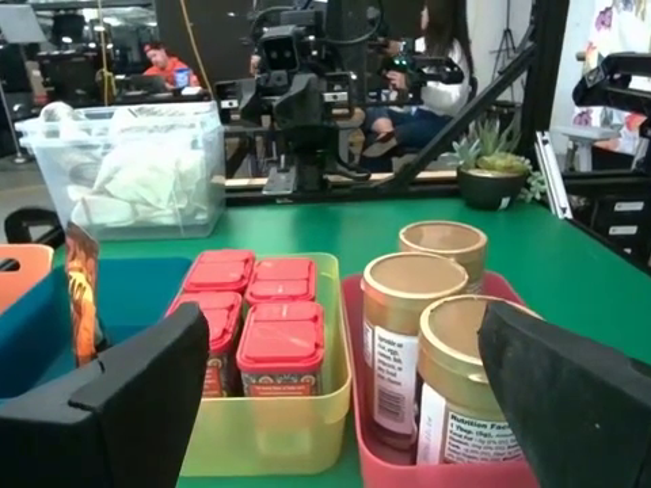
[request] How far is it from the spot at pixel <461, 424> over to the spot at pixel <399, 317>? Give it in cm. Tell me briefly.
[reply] Approximately 6.5 cm.
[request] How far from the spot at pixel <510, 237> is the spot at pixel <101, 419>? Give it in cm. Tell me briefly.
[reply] Estimated: 70.1 cm.
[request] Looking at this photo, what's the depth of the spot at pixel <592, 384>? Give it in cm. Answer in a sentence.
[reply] It's 7.1 cm away.
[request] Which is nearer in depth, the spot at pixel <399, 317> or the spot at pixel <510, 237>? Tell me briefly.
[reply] The spot at pixel <399, 317>.
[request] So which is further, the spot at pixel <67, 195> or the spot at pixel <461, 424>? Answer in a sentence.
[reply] That would be the spot at pixel <67, 195>.
